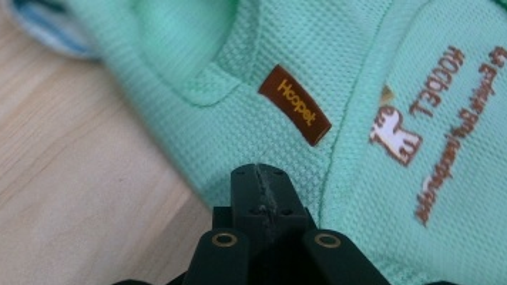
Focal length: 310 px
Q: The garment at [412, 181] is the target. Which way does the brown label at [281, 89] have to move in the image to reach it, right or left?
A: Right.
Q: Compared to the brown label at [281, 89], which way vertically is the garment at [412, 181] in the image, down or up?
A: Down.
